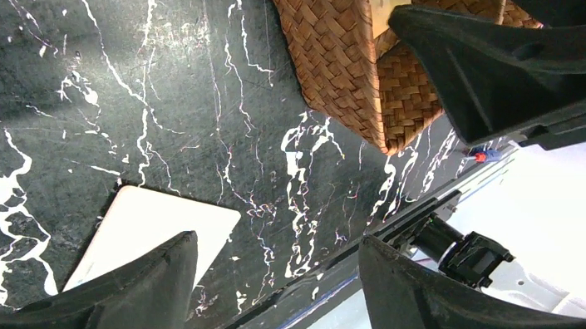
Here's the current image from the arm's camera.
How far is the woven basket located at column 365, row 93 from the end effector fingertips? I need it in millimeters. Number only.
98
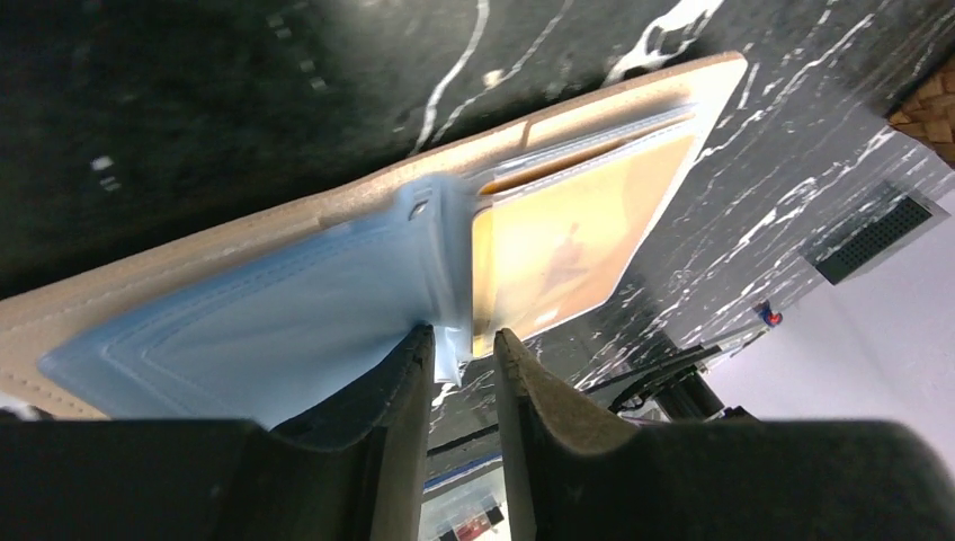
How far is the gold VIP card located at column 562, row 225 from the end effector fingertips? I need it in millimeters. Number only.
46
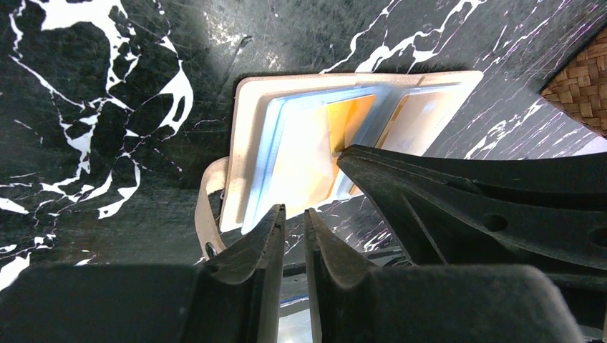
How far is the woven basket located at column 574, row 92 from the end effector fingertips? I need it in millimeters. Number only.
273
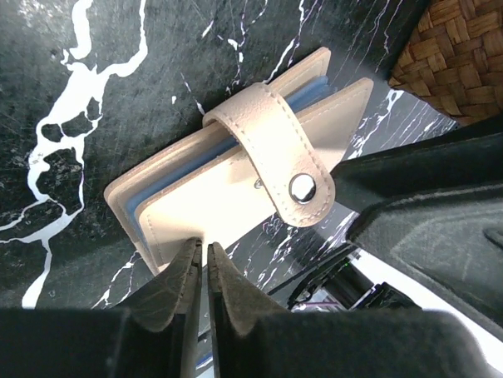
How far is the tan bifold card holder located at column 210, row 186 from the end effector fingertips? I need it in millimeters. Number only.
33
